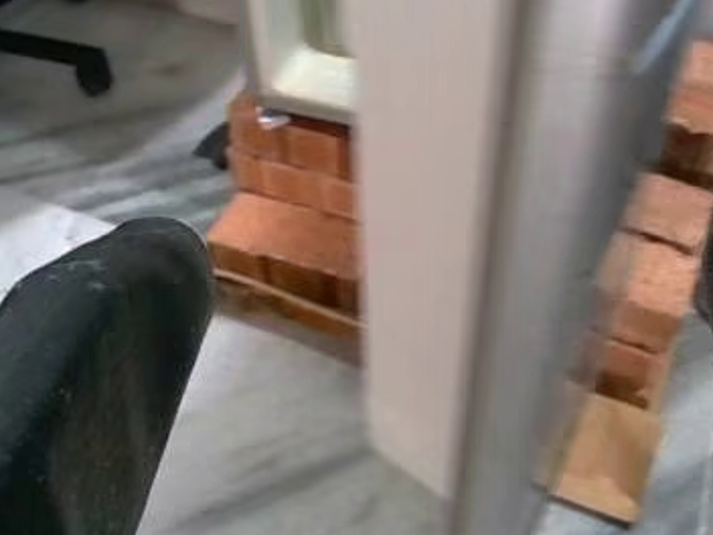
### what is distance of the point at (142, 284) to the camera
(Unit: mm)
Maybe 81 mm.

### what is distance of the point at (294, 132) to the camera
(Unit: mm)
Maybe 948 mm.

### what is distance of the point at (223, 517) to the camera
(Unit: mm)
Maybe 848 mm.

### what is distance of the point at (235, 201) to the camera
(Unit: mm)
Maybe 1043 mm.

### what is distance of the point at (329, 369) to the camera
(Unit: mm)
Maybe 947 mm.

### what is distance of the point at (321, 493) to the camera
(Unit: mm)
Maybe 858 mm.

